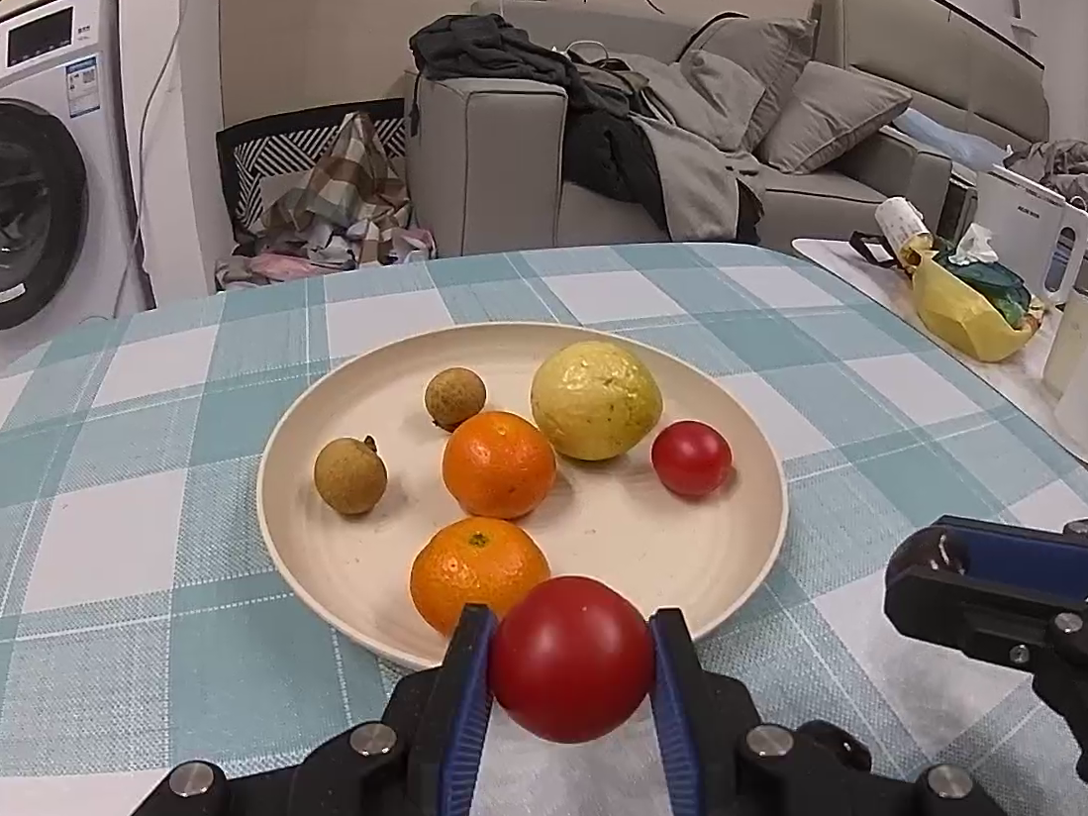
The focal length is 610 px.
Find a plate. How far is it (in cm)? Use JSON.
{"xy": [607, 521], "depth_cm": 27.4}
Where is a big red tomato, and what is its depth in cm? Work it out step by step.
Position in the image: (574, 651)
Endpoints: (514, 718), (630, 603)
Size in the image = sqrt((630 - 514)^2 + (718 - 603)^2) = 163 px
Actual size ≈ 3.2 cm
Distance from the camera = focal length * actual size / size in the image = 610 * 3.2 / 163 = 12.0 cm
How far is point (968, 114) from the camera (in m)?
2.374
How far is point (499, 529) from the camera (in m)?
0.213
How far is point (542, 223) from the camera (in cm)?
139.7
